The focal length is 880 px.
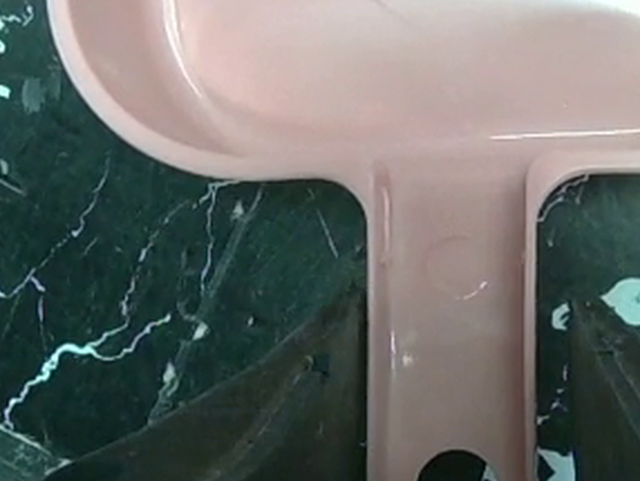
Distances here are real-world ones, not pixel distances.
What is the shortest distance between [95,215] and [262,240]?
0.117 feet

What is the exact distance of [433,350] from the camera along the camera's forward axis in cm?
13.2

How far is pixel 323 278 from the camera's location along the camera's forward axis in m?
0.178

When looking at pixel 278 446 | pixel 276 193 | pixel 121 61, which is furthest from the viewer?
pixel 276 193

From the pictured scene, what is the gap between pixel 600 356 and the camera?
10.9 cm

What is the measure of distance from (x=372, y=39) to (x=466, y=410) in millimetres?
75

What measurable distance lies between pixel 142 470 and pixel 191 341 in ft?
0.345

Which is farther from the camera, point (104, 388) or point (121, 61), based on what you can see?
point (104, 388)

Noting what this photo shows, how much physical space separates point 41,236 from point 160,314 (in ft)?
0.098

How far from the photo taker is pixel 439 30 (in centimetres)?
16.5

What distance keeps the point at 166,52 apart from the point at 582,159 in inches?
3.32

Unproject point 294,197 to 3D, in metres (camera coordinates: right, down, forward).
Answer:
(-0.005, -0.009, 0.178)

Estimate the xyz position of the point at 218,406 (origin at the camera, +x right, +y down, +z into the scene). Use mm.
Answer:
(-11, 18, 99)

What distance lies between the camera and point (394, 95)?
0.548 ft

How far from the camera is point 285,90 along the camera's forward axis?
17.2cm

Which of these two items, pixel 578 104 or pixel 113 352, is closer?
pixel 578 104

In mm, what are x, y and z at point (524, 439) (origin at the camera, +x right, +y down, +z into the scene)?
(31, 30, 130)

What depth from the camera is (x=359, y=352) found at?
135mm

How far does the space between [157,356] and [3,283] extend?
3.6 centimetres

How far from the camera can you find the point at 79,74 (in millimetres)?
144

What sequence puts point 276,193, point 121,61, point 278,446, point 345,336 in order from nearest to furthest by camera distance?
1. point 278,446
2. point 345,336
3. point 121,61
4. point 276,193

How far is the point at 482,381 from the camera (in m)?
0.131
